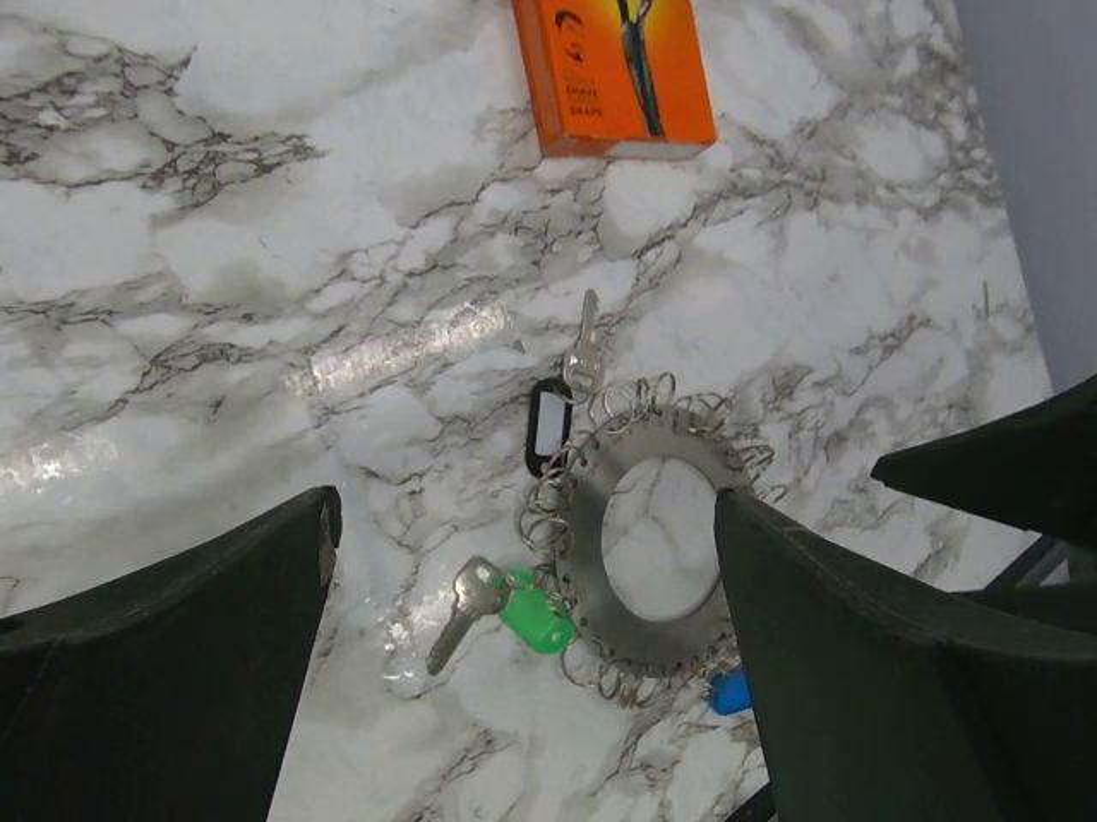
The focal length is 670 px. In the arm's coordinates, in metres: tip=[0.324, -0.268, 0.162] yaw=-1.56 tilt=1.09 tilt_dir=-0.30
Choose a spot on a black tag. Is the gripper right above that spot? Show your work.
Black tag: pixel (551, 410)
Spot straight below the gripper: (358, 505)
Error right in the picture ≈ 0.089 m
Error up in the picture ≈ 0.046 m
Picture right, in the arm's axes = (cos(yaw), sin(yaw)) = (cos(-1.56), sin(-1.56)) = (0.011, -1.000)
Picture up, in the arm's axes = (-sin(yaw), cos(yaw)) = (1.000, 0.011)
Move = error right * picture right + error up * picture up = 0.089 * (0.011, -1.000) + 0.046 * (1.000, 0.011) = (0.047, -0.088) m
New position = tip + move = (0.324, -0.268) + (0.047, -0.088) = (0.371, -0.356) m
Distance to move = sqrt(0.047^2 + (-0.088)^2) = 0.100 m
Lined up (within 0.02 m)? 0.100 >= 0.02, so no
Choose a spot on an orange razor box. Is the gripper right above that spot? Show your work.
Orange razor box: pixel (614, 69)
Spot straight below the gripper: (358, 505)
Error right in the picture ≈ 0.110 m
Error up in the picture ≈ 0.216 m
Picture right, in the arm's axes = (cos(yaw), sin(yaw)) = (cos(-1.56), sin(-1.56)) = (0.011, -1.000)
Picture up, in the arm's axes = (-sin(yaw), cos(yaw)) = (1.000, 0.011)
Move = error right * picture right + error up * picture up = 0.110 * (0.011, -1.000) + 0.216 * (1.000, 0.011) = (0.217, -0.108) m
New position = tip + move = (0.324, -0.268) + (0.217, -0.108) = (0.541, -0.376) m
Distance to move = sqrt(0.217^2 + (-0.108)^2) = 0.242 m
Lined up (within 0.02 m)? 0.242 >= 0.02, so no
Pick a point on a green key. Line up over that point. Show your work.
Green key: pixel (527, 615)
Spot straight below the gripper: (358, 505)
Error right in the picture ≈ 0.077 m
Error up in the picture ≈ -0.049 m
Picture right, in the arm's axes = (cos(yaw), sin(yaw)) = (cos(-1.56), sin(-1.56)) = (0.011, -1.000)
Picture up, in the arm's axes = (-sin(yaw), cos(yaw)) = (1.000, 0.011)
Move = error right * picture right + error up * picture up = 0.077 * (0.011, -1.000) + (-0.049) * (1.000, 0.011) = (-0.048, -0.078) m
New position = tip + move = (0.324, -0.268) + (-0.048, -0.078) = (0.276, -0.346) m
Distance to move = sqrt((-0.048)^2 + (-0.078)^2) = 0.092 m
Lined up to begin with (within 0.02 m)? 0.092 >= 0.02, so no
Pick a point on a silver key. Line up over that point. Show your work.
Silver key: pixel (585, 358)
Spot straight below the gripper: (358, 505)
Error right in the picture ≈ 0.109 m
Error up in the picture ≈ 0.074 m
Picture right, in the arm's axes = (cos(yaw), sin(yaw)) = (cos(-1.56), sin(-1.56)) = (0.011, -1.000)
Picture up, in the arm's axes = (-sin(yaw), cos(yaw)) = (1.000, 0.011)
Move = error right * picture right + error up * picture up = 0.109 * (0.011, -1.000) + 0.074 * (1.000, 0.011) = (0.075, -0.108) m
New position = tip + move = (0.324, -0.268) + (0.075, -0.108) = (0.399, -0.376) m
Distance to move = sqrt(0.075^2 + (-0.108)^2) = 0.131 m
Lined up to begin with (within 0.02 m)? 0.131 >= 0.02, so no
